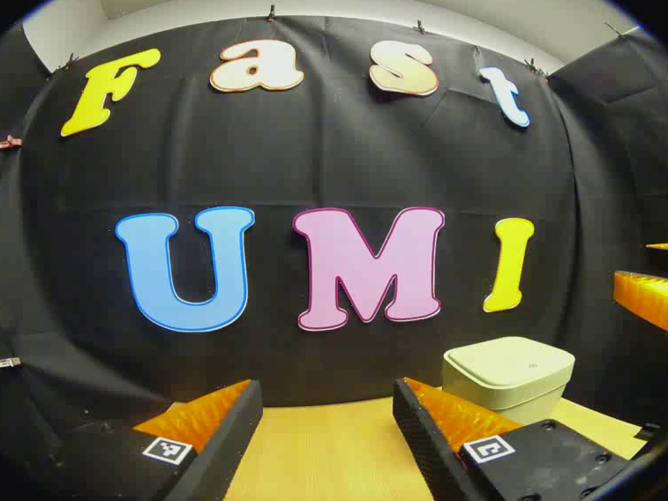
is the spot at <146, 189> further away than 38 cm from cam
Yes.
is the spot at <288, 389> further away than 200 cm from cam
No.
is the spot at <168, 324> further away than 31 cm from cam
Yes.
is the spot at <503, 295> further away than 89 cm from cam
No.
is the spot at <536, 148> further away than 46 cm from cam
Yes.
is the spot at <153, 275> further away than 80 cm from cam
No.
